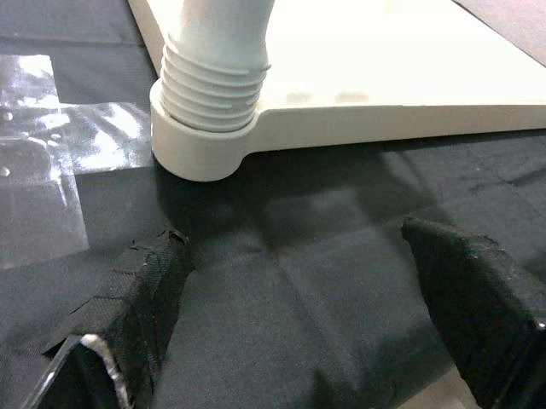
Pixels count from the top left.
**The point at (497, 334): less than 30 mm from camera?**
no

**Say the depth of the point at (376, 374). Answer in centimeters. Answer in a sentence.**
In camera coordinates, the point at (376, 374) has a depth of 17.0 cm.

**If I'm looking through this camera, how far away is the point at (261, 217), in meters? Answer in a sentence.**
In this image, the depth of the point at (261, 217) is roughly 0.207 m.

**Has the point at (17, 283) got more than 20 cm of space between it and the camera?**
no

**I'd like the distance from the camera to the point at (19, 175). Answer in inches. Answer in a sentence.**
From the lens, the point at (19, 175) is about 6.6 in away.

